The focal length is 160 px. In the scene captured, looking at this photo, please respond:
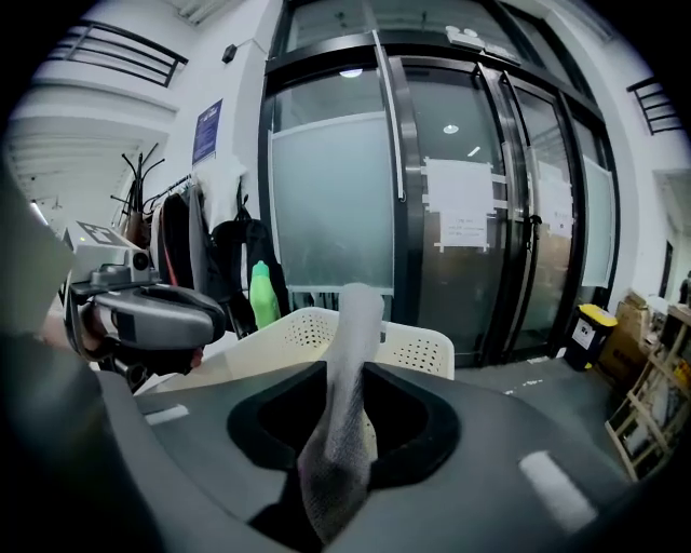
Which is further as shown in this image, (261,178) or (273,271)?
(261,178)

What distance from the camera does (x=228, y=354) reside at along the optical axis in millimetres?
179

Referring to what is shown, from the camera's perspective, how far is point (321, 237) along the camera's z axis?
1.120m

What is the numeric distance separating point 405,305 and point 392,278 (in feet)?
0.662

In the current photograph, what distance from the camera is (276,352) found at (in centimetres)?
24.1

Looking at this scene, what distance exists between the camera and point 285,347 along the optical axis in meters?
0.257

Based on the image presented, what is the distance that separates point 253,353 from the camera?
208 millimetres

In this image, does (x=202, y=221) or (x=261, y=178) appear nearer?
(x=202, y=221)

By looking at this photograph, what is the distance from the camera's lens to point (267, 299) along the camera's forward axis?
0.259 meters

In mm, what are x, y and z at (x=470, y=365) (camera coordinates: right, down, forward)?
(1065, 721, 1098)

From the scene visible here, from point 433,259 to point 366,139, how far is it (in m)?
0.898

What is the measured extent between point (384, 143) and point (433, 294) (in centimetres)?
104.7

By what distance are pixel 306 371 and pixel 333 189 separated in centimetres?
113.8

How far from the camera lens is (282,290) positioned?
68.2 cm

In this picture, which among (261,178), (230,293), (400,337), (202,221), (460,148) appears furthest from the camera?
(261,178)

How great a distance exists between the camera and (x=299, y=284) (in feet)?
4.140

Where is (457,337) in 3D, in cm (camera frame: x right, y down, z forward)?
(85.6, 43.2, 106.9)

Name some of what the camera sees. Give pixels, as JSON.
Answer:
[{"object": "mesh towel", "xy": [348, 335]}]
